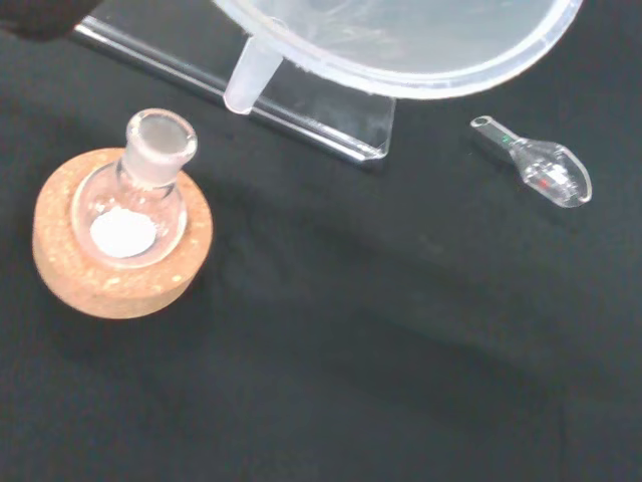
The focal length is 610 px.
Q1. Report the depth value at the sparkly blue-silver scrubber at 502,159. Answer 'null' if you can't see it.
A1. null

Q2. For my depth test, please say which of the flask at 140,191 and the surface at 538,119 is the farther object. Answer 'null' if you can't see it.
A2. the surface at 538,119

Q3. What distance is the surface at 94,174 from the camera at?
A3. 0.266 meters

